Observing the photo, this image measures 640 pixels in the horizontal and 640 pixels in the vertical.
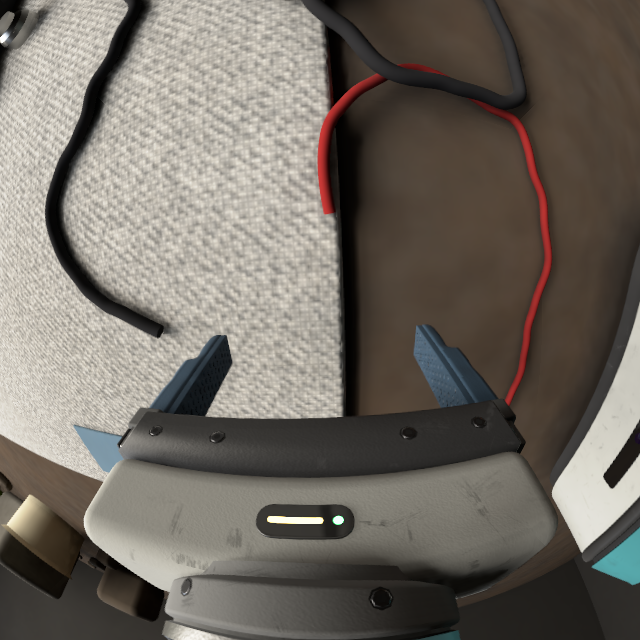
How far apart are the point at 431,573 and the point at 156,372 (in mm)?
262

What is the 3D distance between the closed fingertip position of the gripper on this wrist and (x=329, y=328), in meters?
0.047

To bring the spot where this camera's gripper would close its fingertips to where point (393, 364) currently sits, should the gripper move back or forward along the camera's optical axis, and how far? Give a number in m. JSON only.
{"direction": "forward", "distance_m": 0.074}

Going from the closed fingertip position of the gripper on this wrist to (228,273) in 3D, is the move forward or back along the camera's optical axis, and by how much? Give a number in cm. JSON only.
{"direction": "forward", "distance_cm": 3.1}

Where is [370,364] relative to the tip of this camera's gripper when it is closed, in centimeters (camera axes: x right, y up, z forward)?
(4.2, -2.3, 7.4)

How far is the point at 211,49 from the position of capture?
0.126 metres

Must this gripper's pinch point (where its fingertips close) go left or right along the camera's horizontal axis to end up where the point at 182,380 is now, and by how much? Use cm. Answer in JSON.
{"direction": "left", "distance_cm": 6.3}

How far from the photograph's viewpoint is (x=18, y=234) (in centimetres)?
17.3

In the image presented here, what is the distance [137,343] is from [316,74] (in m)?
0.259

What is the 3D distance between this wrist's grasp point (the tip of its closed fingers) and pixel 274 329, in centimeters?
5.9

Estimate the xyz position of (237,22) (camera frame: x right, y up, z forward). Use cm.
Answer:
(-6.0, 21.6, 11.6)

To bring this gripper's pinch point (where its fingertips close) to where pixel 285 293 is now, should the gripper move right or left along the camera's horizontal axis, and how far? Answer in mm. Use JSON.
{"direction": "left", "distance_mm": 25}

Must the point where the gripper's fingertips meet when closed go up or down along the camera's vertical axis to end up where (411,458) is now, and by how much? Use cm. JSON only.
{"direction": "down", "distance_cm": 1.8}

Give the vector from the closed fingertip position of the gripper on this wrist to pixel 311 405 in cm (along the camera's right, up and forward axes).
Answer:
(-0.8, -6.0, 7.5)

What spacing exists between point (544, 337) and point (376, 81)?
0.898 feet

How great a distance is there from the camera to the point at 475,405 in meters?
0.072

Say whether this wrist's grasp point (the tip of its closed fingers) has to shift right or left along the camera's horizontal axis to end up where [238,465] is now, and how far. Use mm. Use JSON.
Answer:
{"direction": "left", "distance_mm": 20}

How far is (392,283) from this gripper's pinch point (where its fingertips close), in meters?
0.083

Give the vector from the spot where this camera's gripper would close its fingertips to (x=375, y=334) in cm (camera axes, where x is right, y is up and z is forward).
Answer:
(4.4, 0.3, 6.3)

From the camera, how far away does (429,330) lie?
0.147 meters
